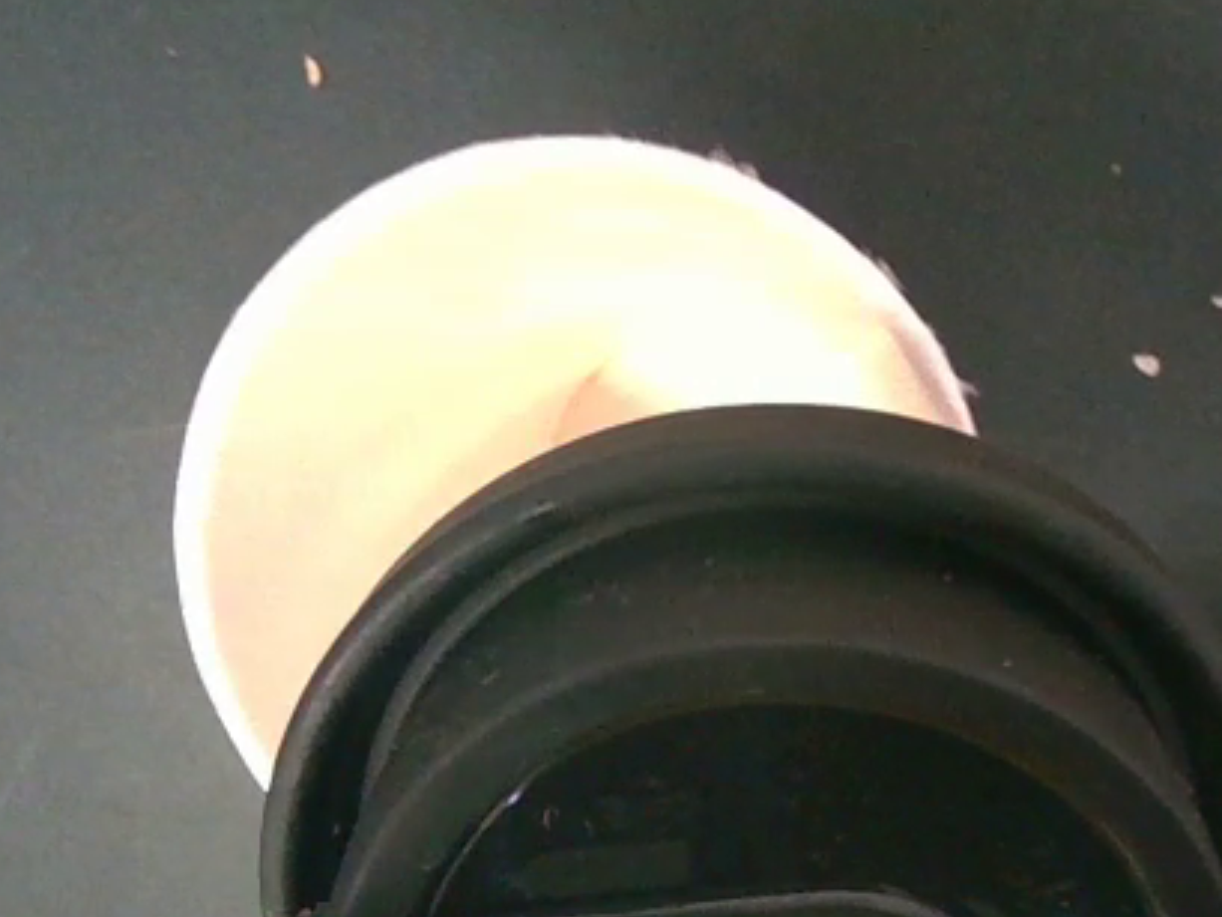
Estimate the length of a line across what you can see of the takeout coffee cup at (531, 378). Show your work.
Physical size: about 7.9 cm
Endpoints: (176, 556), (829, 230)
Size in pixels = sqrt((829 - 176)^2 + (556 - 230)^2) = 730 px
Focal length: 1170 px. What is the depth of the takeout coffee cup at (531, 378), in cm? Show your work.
Distance from the camera = focal length * physical size / size in pixels = 1170 * 7.9 / 730 = 12.7 cm
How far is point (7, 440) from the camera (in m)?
0.24
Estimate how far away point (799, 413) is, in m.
0.09
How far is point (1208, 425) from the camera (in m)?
0.22
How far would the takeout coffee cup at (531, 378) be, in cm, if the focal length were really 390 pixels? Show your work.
Distance from the camera = focal length * physical size / size in pixels = 390 * 7.9 / 730 = 4.2 cm
